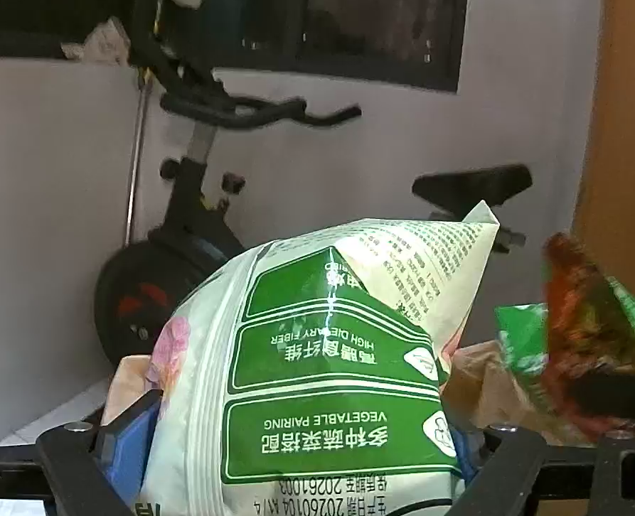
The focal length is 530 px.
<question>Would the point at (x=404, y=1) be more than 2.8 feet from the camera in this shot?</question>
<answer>Yep</answer>
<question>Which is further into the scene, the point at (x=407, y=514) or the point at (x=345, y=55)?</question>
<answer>The point at (x=345, y=55)</answer>
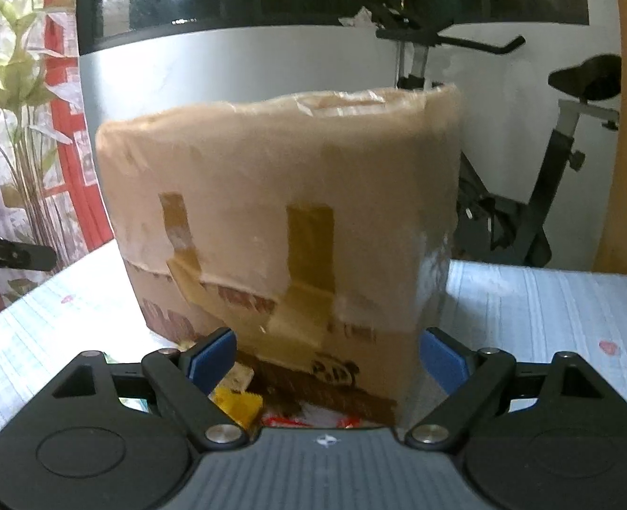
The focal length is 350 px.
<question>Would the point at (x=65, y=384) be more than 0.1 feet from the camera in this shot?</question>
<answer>Yep</answer>
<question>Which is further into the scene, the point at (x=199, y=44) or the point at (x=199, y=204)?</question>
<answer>The point at (x=199, y=44)</answer>
